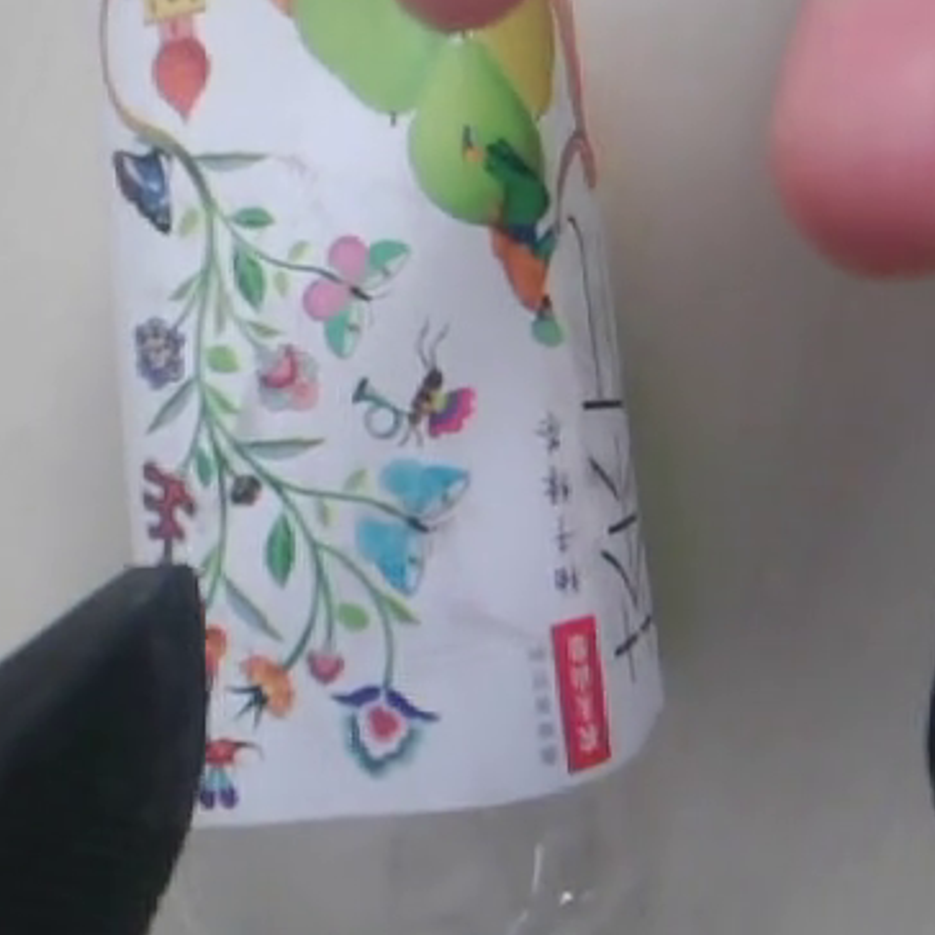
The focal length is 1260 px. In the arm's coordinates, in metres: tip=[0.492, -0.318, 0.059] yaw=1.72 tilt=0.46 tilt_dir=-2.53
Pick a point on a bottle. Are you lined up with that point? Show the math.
Bottle: pixel (399, 435)
Where the gripper would land: (652, 596)
Offset right in the image ≈ -0.026 m
Offset up in the image ≈ 0.020 m
Image right, in the arm's axes = (cos(yaw), sin(yaw)) = (cos(1.72), sin(1.72)) = (-0.149, 0.989)
Image up, in the arm's axes = (-sin(yaw), cos(yaw)) = (-0.989, -0.149)
Move = offset right × image right + offset up × image up = -0.026 × (-0.149, 0.989) + 0.020 × (-0.989, -0.149) = (-0.016, -0.029) m
New position = tip + move = (0.492, -0.318) + (-0.016, -0.029) = (0.476, -0.347) m
Distance to move = √((-0.016)² + (-0.029)²) = 0.033 m
Lined up (within 0.02 m)? 0.033 ≥ 0.02, so no
